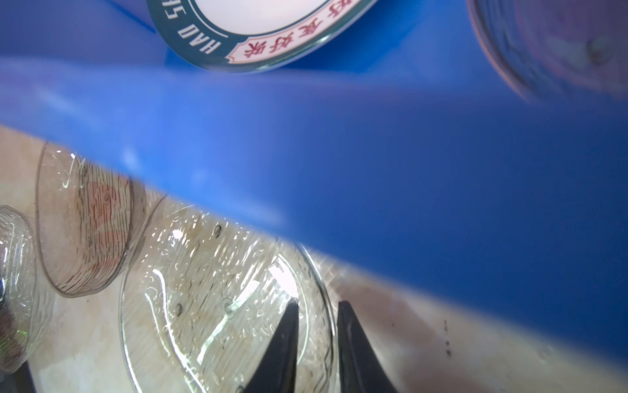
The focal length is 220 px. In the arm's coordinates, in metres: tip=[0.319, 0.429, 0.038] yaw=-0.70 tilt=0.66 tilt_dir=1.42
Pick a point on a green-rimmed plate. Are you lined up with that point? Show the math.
Green-rimmed plate: pixel (238, 36)
Spot straight below the gripper: (331, 294)
Offset right in the image ≈ -0.045 m
Offset up in the image ≈ 0.131 m
Image right, in the arm's axes = (cos(yaw), sin(yaw)) = (cos(-0.70), sin(-0.70)) = (0.765, -0.644)
Image up, in the arm's axes = (-sin(yaw), cos(yaw)) = (0.644, 0.765)
Move = offset right × image right + offset up × image up = -0.045 × (0.765, -0.644) + 0.131 × (0.644, 0.765) = (0.050, 0.129) m
Target = tip + move = (0.319, 0.429) + (0.050, 0.129) = (0.369, 0.558) m
Distance to move = √(0.050² + 0.129²) = 0.138 m
Lined up (within 0.02 m)? 0.138 ≥ 0.02, so no
